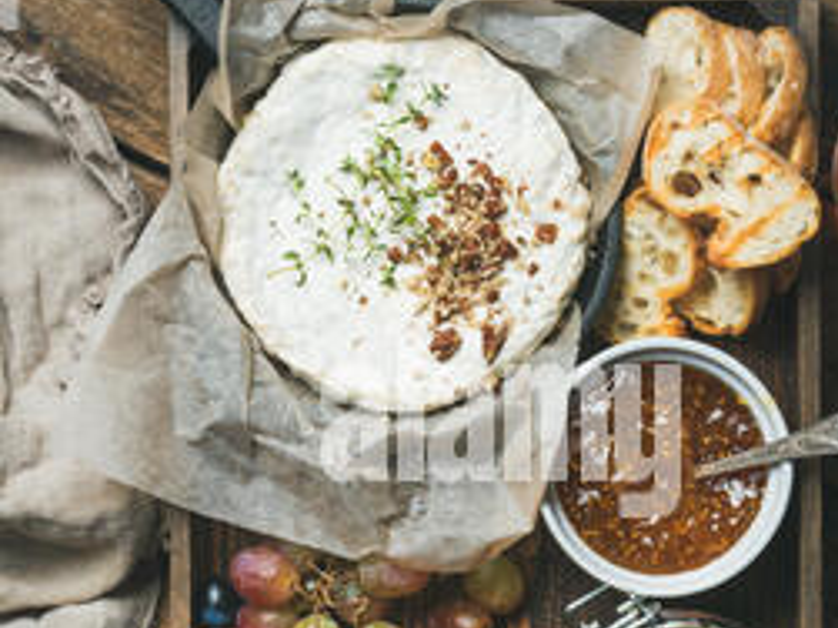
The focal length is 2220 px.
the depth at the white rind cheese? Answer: The distance between the camera and the white rind cheese comes out to 89.9 centimetres.
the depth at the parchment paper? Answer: The distance between the camera and the parchment paper comes out to 88.5 centimetres.
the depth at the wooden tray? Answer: The distance between the camera and the wooden tray comes out to 91.6 centimetres.
